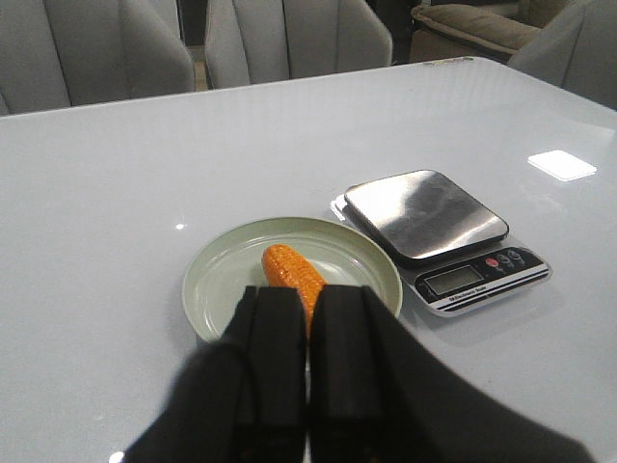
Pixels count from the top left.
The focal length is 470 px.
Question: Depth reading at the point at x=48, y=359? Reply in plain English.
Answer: It's 390 millimetres away.

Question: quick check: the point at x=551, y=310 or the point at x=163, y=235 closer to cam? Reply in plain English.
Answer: The point at x=551, y=310, I think.

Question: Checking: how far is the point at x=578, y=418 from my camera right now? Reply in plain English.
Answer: 363 millimetres, roughly.

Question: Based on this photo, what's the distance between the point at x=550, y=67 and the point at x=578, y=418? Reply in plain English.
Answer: That's roughly 880 millimetres.

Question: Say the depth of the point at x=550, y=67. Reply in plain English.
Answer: The point at x=550, y=67 sits about 1036 millimetres away.

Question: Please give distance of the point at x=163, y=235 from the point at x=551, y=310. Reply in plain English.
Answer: Roughly 406 millimetres in a straight line.

